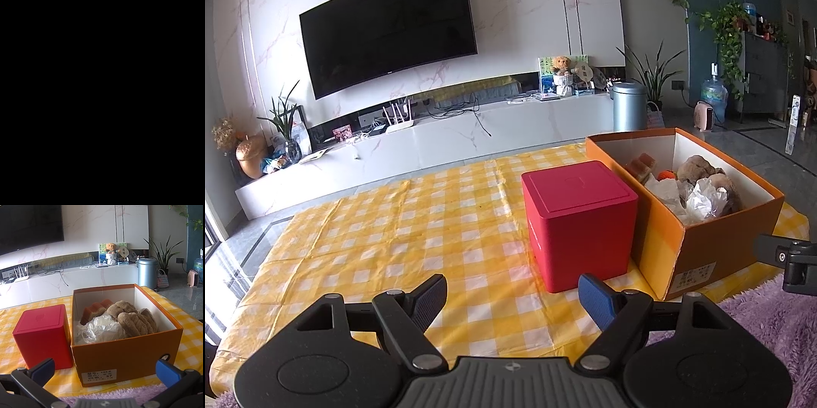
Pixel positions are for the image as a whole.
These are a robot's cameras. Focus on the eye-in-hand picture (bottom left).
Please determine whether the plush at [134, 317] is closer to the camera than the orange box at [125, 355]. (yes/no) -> no
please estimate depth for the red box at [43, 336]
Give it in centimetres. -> I'd say 30.2 centimetres.
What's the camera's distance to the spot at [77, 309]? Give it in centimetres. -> It's roughly 53.0 centimetres from the lens.
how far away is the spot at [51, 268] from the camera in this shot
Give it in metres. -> It's 2.010 metres away.
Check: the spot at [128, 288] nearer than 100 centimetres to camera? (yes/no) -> yes
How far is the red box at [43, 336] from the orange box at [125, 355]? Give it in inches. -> Close to 6.6 inches.
